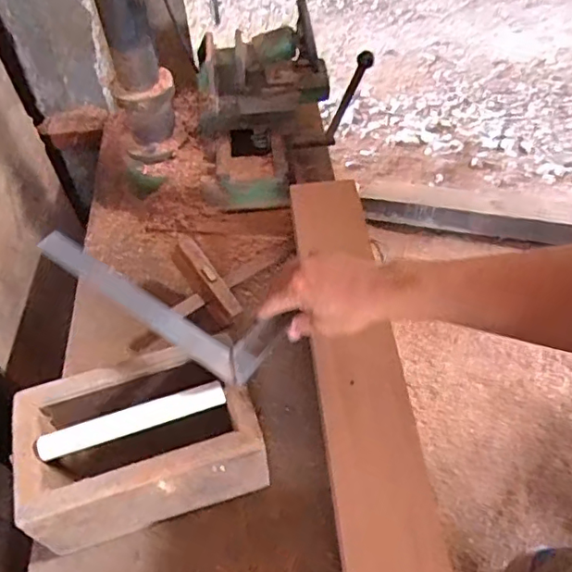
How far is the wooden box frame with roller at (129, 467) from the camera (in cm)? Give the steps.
Opposite edges: (12, 495), (256, 413)
Real size ≈ 29.5 cm
Size in the image = √((256 - 12)² + (495 - 413)²) = 257 px
Focal length ≈ 560 px
Distance = focal length · real size / size in the image = 560 · 29.5 / 257 = 64.3 cm
